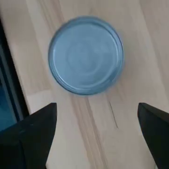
the silver-topped tin at (86, 55) along-axis offset from the gripper tips = 3 in
the silver-topped tin at (86, 55) height off gripper centerline, wrist view = 1 in up
